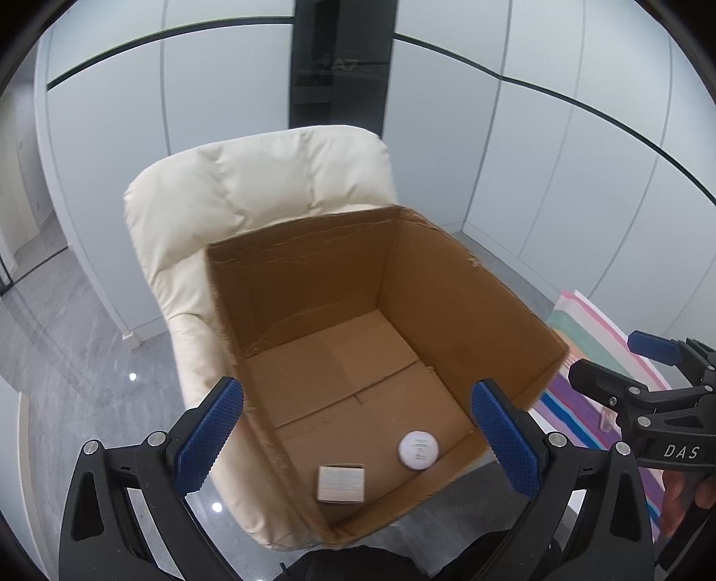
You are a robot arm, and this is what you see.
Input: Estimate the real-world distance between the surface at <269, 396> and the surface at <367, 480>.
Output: 18.4 centimetres.
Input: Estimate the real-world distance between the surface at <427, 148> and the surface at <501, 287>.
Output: 104.4 centimetres.
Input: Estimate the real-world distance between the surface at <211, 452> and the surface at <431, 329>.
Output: 37.1 centimetres.
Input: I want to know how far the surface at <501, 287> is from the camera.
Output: 27.6 centimetres.
